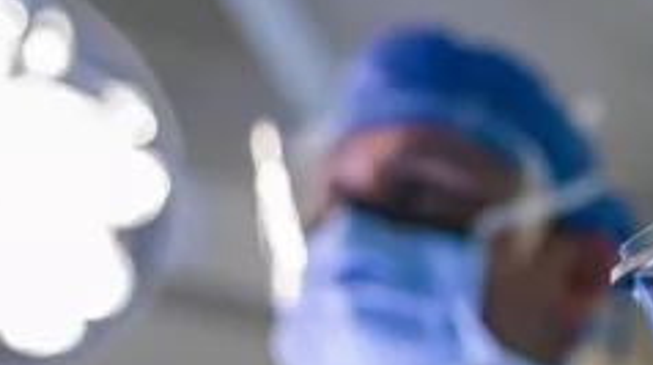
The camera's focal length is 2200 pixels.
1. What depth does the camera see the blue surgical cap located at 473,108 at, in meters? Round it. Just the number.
1.5
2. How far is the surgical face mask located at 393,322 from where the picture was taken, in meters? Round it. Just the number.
1.5
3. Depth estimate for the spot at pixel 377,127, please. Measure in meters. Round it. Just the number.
1.5
